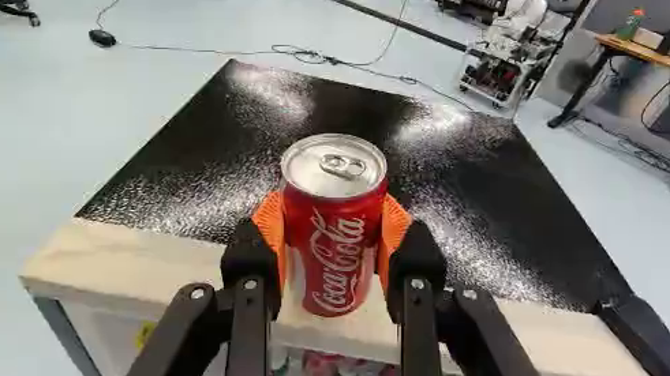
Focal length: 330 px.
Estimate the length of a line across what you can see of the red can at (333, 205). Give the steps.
Real size ~ 11.5 cm
Opposite edges: (333, 134), (333, 316)
Apparent size = 316 - 134 = 182 px
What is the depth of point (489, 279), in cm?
26.9
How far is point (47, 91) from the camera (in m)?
1.638
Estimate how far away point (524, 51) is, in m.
2.611
